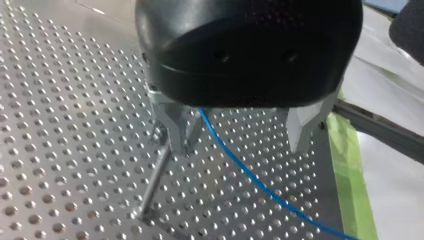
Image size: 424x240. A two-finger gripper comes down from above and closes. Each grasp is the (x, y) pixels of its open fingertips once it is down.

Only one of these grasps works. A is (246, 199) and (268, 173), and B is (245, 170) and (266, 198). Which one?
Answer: A

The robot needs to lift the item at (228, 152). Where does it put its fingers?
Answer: [[243, 182], [253, 171]]

